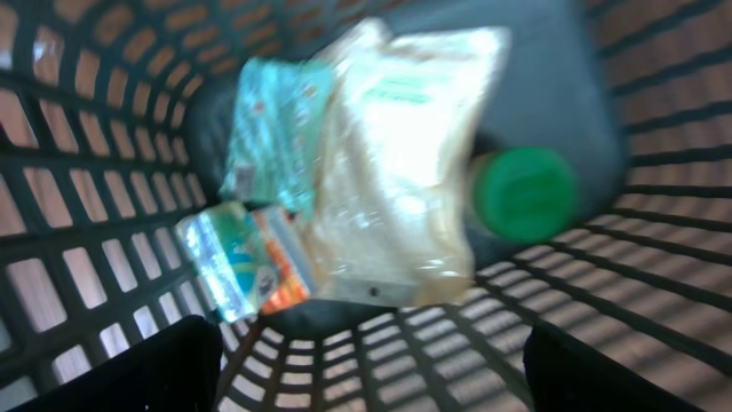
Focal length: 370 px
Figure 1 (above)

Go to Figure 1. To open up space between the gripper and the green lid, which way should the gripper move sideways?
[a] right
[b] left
b
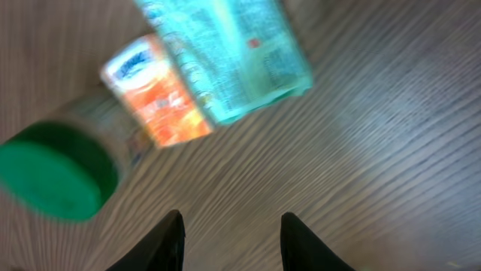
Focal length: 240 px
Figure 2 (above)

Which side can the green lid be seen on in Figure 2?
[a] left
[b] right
a
